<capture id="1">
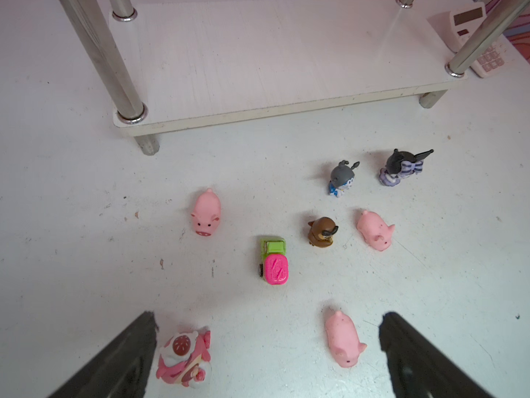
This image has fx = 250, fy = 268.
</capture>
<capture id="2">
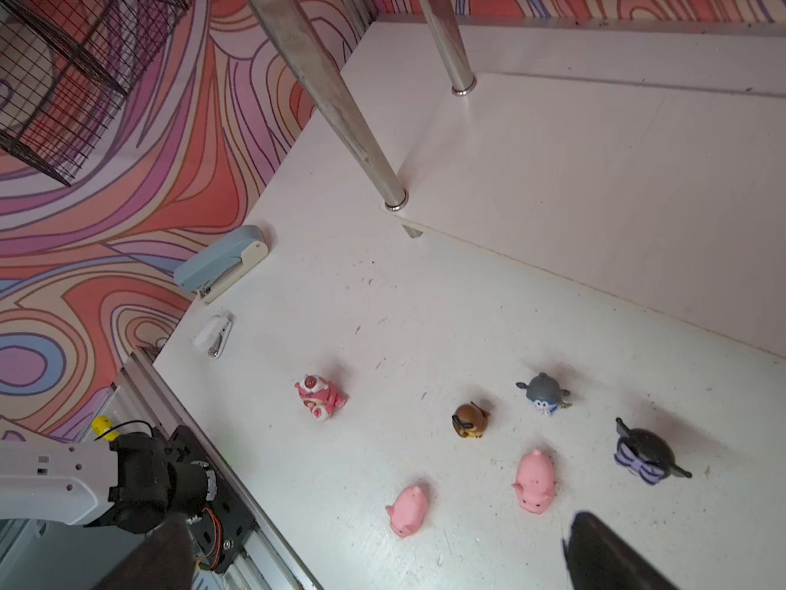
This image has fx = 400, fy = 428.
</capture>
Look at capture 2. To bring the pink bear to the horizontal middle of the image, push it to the left.
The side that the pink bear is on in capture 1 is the left.
